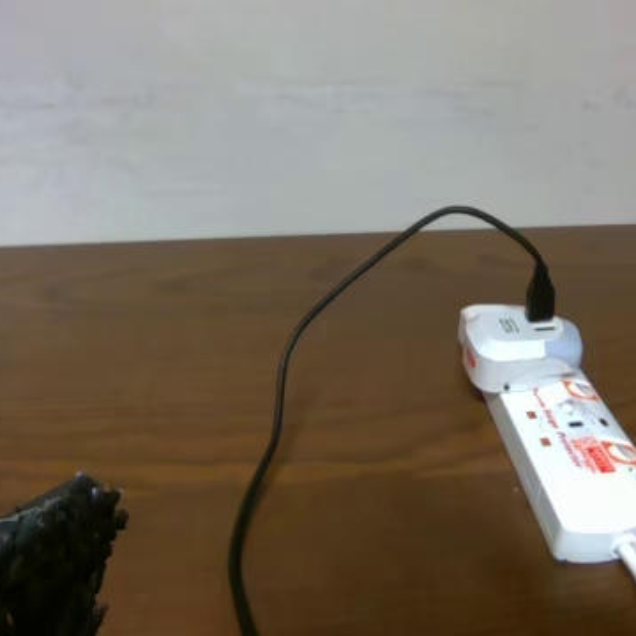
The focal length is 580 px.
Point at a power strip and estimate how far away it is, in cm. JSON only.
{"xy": [601, 502], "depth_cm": 27.8}
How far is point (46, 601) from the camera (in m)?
0.080
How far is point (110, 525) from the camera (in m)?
0.097
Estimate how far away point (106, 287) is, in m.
0.519
